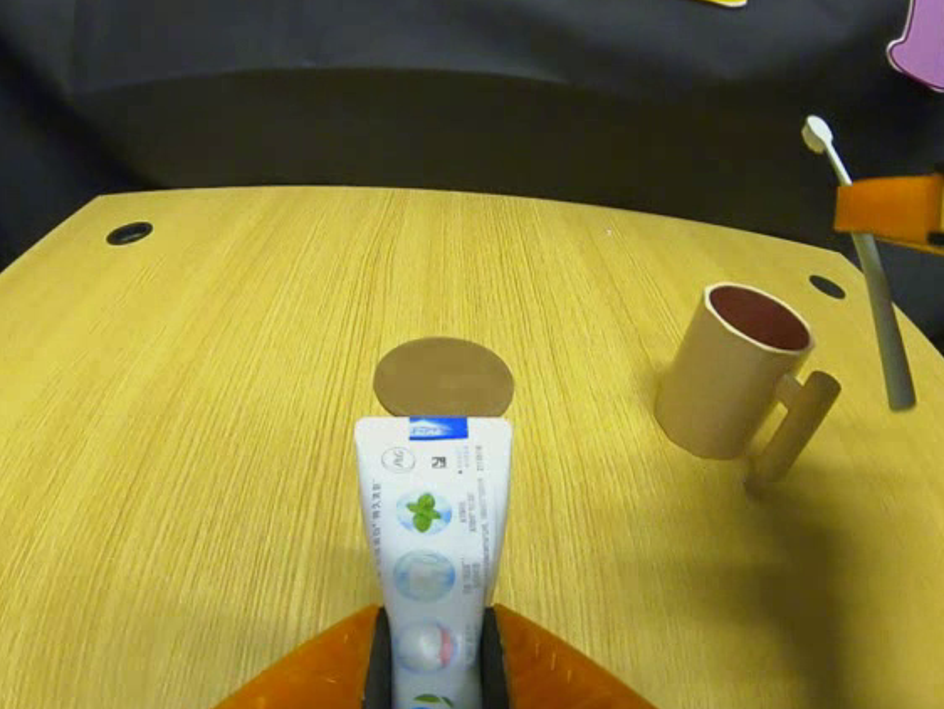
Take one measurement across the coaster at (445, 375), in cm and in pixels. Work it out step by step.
Real size ~ 8.9 cm
Edges: (373, 376), (511, 376)
Size in pixels = 511 - 373 = 138 px
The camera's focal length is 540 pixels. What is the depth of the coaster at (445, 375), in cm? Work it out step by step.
Distance = focal length * real size / size in pixels = 540 * 8.9 / 138 = 34.8 cm
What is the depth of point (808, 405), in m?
0.24
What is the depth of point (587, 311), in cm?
41.2
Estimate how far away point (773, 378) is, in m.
0.26
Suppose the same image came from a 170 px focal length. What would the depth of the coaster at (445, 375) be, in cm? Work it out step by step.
Distance = focal length * real size / size in pixels = 170 * 8.9 / 138 = 11.0 cm
